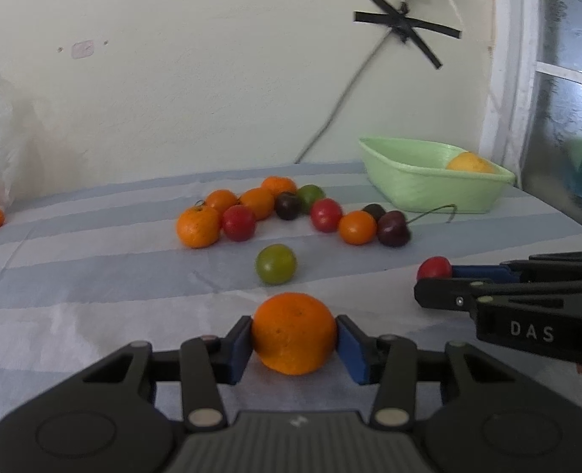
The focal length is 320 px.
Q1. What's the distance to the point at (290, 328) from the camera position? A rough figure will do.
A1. Approx. 13 cm.

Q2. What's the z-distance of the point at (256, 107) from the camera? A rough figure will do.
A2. Approx. 44 cm.

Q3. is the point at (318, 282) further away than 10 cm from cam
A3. Yes.

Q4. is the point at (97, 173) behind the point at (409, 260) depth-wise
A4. Yes.

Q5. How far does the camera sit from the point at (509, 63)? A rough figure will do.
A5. Approx. 45 cm.

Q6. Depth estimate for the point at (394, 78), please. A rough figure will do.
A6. Approx. 47 cm.

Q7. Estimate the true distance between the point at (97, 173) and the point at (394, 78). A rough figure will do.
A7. Approx. 50 cm.

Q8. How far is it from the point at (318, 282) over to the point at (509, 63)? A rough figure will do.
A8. Approx. 62 cm.

